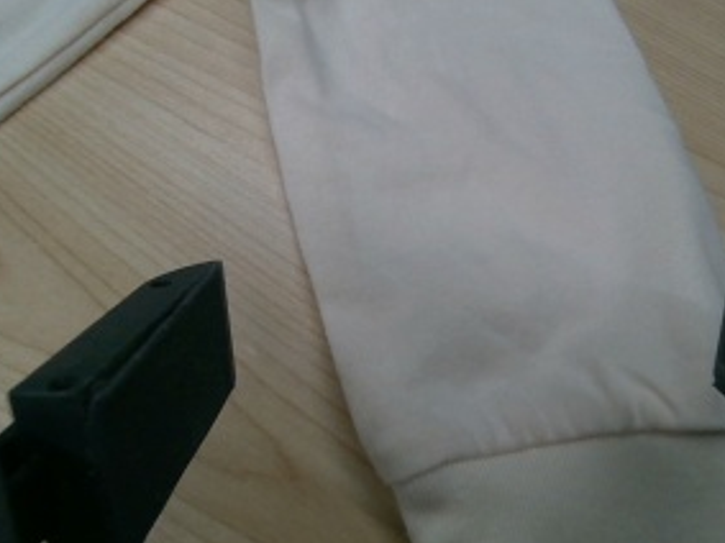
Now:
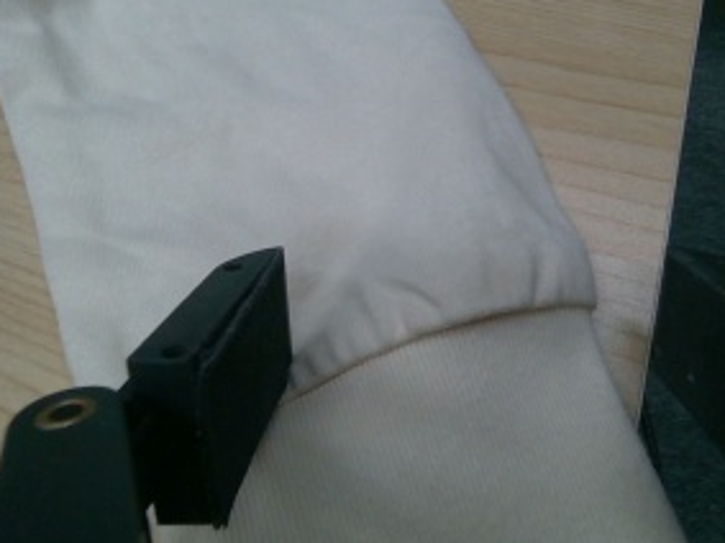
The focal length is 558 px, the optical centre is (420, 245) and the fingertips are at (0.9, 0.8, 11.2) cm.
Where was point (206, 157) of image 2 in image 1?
[447, 194]
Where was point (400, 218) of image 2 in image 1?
[626, 302]
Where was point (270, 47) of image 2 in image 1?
[505, 95]
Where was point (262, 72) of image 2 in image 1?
[498, 120]
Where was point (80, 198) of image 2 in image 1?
[333, 205]
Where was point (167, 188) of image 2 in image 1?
[415, 216]
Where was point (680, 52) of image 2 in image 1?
out of view
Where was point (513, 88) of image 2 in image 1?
out of view
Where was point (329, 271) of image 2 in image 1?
[556, 333]
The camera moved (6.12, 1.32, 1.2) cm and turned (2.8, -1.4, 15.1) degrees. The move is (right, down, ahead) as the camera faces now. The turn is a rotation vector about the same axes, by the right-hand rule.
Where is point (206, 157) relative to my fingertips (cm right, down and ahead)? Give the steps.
Same point in image 1: (447, 194)
Lens distortion: small
Corrected for the turn = (447, 194) rotated by (-2.8, 1.4, -15.1) degrees = (450, 214)
Parallax in x = 450 − 206 = 244 px
Pixels from centre = 450 − 420 = 30 px
Depth = (focal length × move right − pixels from centre × move ahead) ÷ parallax = (558 × 6.12 − 30 × 1.2) ÷ 244 = (3414.96 − 36) ÷ 244 = 3378.96 ÷ 244 = 13.8 cm
Right of the camera = (x − centre x) × depth ÷ focal length = (206 − 420) × 13.8 ÷ 558 = -5.3 cm
Down from the camera = (y − centre y) × depth ÷ focal length = (157 − 245) × 13.8 ÷ 558 = -2.2 cm
Offset = (right, down, depth) − fingertips = (-5.3, -2.2, 13.8) − (0.9, 0.8, 11.2) = (-6.2, -3.0, 2.6) cm
Between the fingers? no
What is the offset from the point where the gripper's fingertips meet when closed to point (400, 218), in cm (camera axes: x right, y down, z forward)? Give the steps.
Same point in image 1: (626, 302)
Lens distortion: small
Corrected for the turn = (626, 302) rotated by (-2.8, 1.4, -15.1) degrees = (654, 272)
Parallax in x = 654 − 400 = 254 px
Pixels from centre = 654 − 420 = 234 px
Depth = (focal length × move right − pixels from centre × move ahead) ÷ parallax = (558 × 6.12 − 234 × 1.2) ÷ 254 = (3414.96 − 280.8) ÷ 254 = 3134.16 ÷ 254 = 12.3 cm
Right of the camera = (x − centre x) × depth ÷ focal length = (400 − 420) × 12.3 ÷ 558 = -0.4 cm
Down from the camera = (y − centre y) × depth ÷ focal length = (218 − 245) × 12.3 ÷ 558 = -0.6 cm
Offset = (right, down, depth) − fingertips = (-0.4, -0.6, 12.3) − (0.9, 0.8, 11.2) = (-1.3, -1.4, 1.1) cm
Between the fingers? maybe
